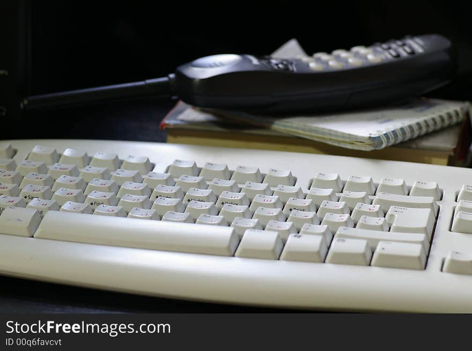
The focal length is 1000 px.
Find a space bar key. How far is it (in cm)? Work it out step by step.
Pixel: (138, 233)
Endpoints: (40, 224), (238, 241)
Size in pixels = √((238 − 40)² + (241 − 224)²) = 199 px
True size ≈ 10.7 cm
Depth = focal length × true size ÷ size in pixels = 1000 × 10.7 ÷ 199 = 53.8 cm
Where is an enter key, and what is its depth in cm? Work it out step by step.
Pixel: (411, 220)
Endpoints: (385, 216), (434, 224)
Size in pixels = √((434 − 385)² + (224 − 216)²) = 50 px
True size ≈ 2.7 cm
Depth = focal length × true size ÷ size in pixels = 1000 × 2.7 ÷ 50 = 54.0 cm
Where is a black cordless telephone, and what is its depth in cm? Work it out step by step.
Pixel: (293, 79)
Endpoints: (23, 102), (454, 66)
Size in pixels = √((454 − 23)² + (102 − 66)²) = 433 px
True size ≈ 29.7 cm
Depth = focal length × true size ÷ size in pixels = 1000 × 29.7 ÷ 433 = 68.6 cm
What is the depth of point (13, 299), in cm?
53.3
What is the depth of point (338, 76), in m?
0.680
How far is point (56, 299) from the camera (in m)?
0.534
